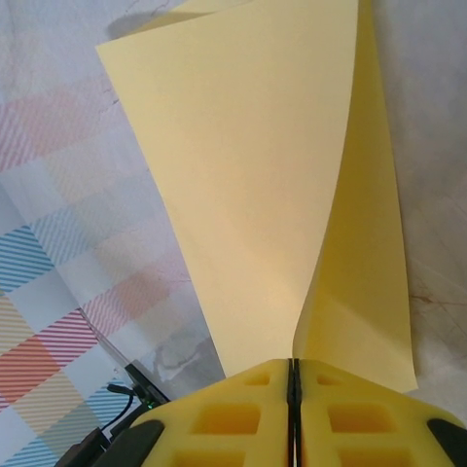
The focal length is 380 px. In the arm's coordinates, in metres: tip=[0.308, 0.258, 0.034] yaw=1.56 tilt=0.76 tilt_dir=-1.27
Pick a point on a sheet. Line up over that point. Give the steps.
Sheet: at (265, 175)
Spot straight below the gripper: (327, 345)
Offset right in the picture ≈ -0.026 m
Offset up in the picture ≈ 0.039 m
Picture right, in the arm's axes = (cos(yaw), sin(yaw)) = (cos(1.56), sin(1.56)) = (0.011, 1.000)
Picture up, in the arm's axes = (-sin(yaw), cos(yaw)) = (-1.000, 0.011)
Move = offset right · picture right + offset up · picture up = -0.026 · (0.011, 1.000) + 0.039 · (-1.000, 0.011) = (-0.039, -0.026) m
New position = tip + move = (0.308, 0.258) + (-0.039, -0.026) = (0.269, 0.232) m
Distance to move = √((-0.039)² + (-0.026)²) = 0.047 m
Already lined up (within 0.02 m)? 0.047 ≥ 0.02, so no
